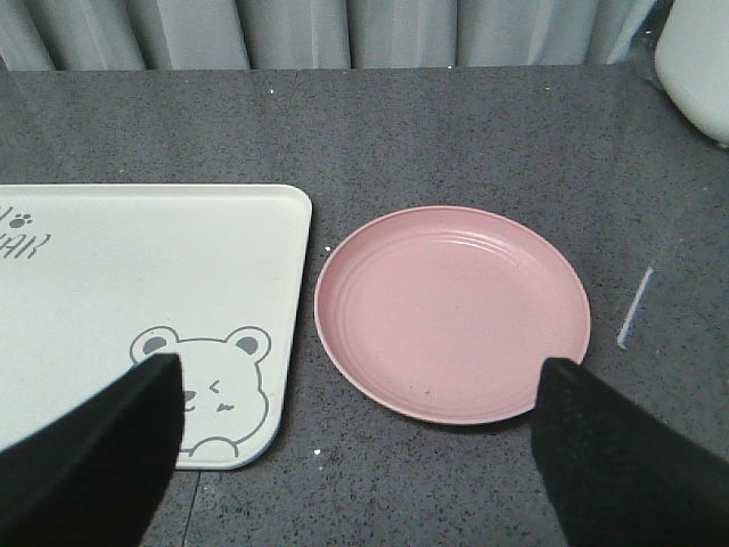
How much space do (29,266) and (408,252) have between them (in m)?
0.324

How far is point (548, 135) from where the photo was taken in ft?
1.974

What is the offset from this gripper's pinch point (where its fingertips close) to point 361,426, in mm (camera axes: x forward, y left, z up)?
(260, 1, -84)

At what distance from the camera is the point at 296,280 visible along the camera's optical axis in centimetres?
45.1

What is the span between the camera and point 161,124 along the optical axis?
2.093 ft

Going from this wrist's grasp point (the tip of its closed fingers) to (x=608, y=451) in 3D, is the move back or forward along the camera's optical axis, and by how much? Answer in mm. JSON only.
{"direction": "back", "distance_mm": 28}

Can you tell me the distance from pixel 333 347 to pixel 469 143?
30.1 centimetres

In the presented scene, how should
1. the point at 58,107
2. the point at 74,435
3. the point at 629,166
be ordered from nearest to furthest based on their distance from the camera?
the point at 74,435 → the point at 629,166 → the point at 58,107

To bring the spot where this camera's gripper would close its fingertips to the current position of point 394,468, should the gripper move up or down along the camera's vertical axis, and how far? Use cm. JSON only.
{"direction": "down", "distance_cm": 10.4}

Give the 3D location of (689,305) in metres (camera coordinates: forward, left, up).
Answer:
(0.440, -0.251, -0.037)

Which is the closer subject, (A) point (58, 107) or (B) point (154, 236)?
(B) point (154, 236)

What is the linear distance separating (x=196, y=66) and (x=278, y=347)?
45.4cm

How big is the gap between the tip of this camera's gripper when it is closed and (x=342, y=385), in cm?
28.8

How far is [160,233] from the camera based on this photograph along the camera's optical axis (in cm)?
50.8

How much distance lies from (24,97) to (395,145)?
1.508ft

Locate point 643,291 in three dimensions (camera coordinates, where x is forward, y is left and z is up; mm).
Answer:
(452, -221, -27)

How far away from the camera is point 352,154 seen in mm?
590

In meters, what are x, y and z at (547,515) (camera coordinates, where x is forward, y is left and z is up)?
(0.339, -0.109, -0.154)

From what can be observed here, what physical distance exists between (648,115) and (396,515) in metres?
0.503

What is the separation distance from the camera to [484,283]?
17.84 inches

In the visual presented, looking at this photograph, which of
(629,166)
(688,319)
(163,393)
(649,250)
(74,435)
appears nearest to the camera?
(74,435)

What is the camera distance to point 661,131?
59.7 cm

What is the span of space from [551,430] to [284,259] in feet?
1.248

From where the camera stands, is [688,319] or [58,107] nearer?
[688,319]

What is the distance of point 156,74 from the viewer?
28.23 inches

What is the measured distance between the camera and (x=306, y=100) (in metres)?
0.665

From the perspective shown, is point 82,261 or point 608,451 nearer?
point 608,451
